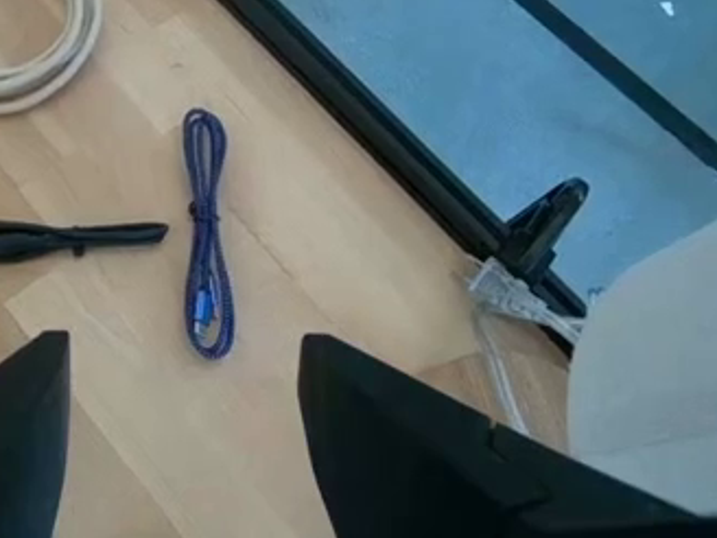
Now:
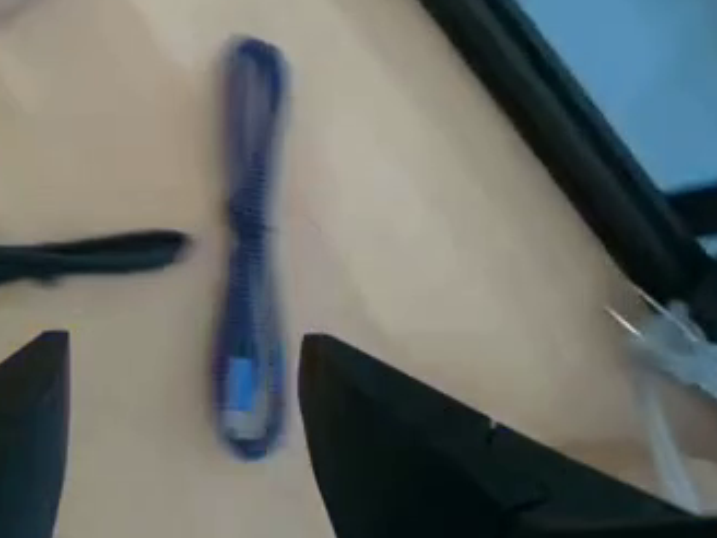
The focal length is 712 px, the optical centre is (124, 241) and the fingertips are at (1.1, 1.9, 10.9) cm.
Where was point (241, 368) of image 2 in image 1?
[202, 300]
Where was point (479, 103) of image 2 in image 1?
[355, 153]
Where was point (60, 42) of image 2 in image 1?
[83, 117]
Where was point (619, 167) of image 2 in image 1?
[450, 185]
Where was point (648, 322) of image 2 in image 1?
[477, 275]
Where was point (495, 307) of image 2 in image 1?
[375, 272]
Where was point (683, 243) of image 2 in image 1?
[495, 226]
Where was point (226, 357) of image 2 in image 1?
[193, 294]
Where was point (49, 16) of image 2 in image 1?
[77, 103]
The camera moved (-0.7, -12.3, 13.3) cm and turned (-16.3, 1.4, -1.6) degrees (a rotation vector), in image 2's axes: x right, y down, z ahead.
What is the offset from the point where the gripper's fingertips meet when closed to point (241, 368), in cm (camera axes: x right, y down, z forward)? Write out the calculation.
In image 1: (202, 300)
Lens distortion: small
Without the rotation = (202, 300) rotated by (16.3, -1.4, 1.6) degrees = (187, 97)
Disparity in y = 97 - 368 = -271 px
Pixels from centre = 97 - 241 = -144 px
Depth = (focal length * move down - pixels from centre * move ahead) / disparity = (712 * (-12.3) - (-144) * 13.3) / (-271) = (-8757.6 - (-1915.2)) / (-271) = -6842.4 / (-271) = 25.2 cm
Right of the camera = (x - centre x) * depth / focal length = (241 - 124) * 25.2 / 712 = 4.1 cm
Down from the camera = (y - centre y) * depth / focal length = (368 - 241) * 25.2 / 712 = 4.5 cm
From the fingertips = (right, down, depth) - fingertips = (4.1, 4.5, 25.2) - (1.1, 1.9, 10.9) = (3.0, 2.6, 14.3) cm
Would closing now pinch that exact spot? no
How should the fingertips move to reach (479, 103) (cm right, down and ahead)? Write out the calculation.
In image 1: (355, 153)
Lens distortion: small
Without the rotation = (355, 153) rotated by (16.3, -1.4, 1.6) degrees = (359, -58)
Disparity in y = -58 - 103 = -161 px
Pixels from centre = -58 - 241 = -299 px
Depth = (focal length * move down - pixels from centre * move ahead) / disparity = (712 * (-12.3) - (-299) * 13.3) / (-161) = (-8757.6 - (-3976.7)) / (-161) = -4780.9 / (-161) = 29.7 cm
Right of the camera = (x - centre x) * depth / focal length = (479 - 124) * 29.7 / 712 = 14.8 cm
Down from the camera = (y - centre y) * depth / focal length = (103 - 241) * 29.7 / 712 = -5.8 cm
From the fingertips = (right, down, depth) - fingertips = (14.8, -5.8, 29.7) - (1.1, 1.9, 10.9) = (13.7, -7.7, 18.8) cm
Would closing now pinch that exact spot? no
